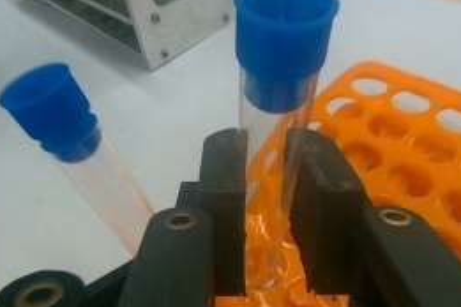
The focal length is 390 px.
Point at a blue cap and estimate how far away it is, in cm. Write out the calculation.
Pixel: (45, 99)
Edges: (24, 74), (94, 149)
Size in pixels = √((94 − 24)² + (149 − 74)²) = 103 px
Real size ≈ 2.2 cm
Depth = focal length × real size ÷ size in pixels = 390 × 2.2 ÷ 103 = 8.3 cm
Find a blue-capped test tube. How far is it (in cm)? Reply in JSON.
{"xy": [287, 4], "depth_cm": 5.6}
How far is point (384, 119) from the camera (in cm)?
18.1
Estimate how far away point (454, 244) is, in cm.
13.9
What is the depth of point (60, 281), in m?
0.062
